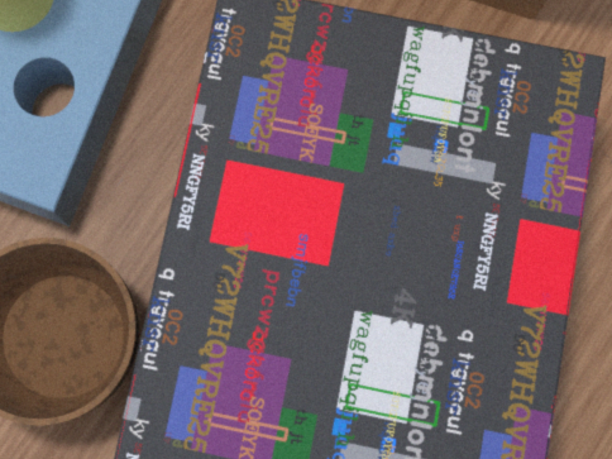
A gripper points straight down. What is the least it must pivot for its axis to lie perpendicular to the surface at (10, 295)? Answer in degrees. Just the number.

69

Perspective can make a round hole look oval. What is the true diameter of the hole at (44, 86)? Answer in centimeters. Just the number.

1.8

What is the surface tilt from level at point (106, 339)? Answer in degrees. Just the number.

0

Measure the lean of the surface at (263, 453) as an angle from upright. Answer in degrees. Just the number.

90

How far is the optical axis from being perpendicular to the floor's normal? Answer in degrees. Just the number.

81

